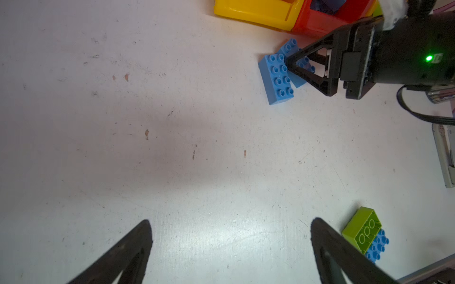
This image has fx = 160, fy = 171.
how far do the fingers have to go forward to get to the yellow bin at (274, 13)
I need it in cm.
About 20.7cm.
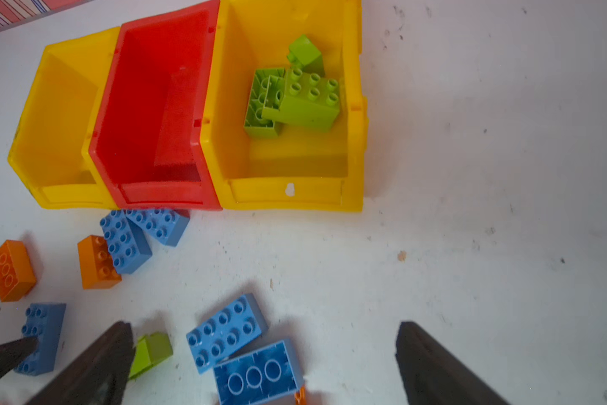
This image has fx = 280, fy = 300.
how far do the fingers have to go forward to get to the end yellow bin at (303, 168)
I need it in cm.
About 18.8cm.
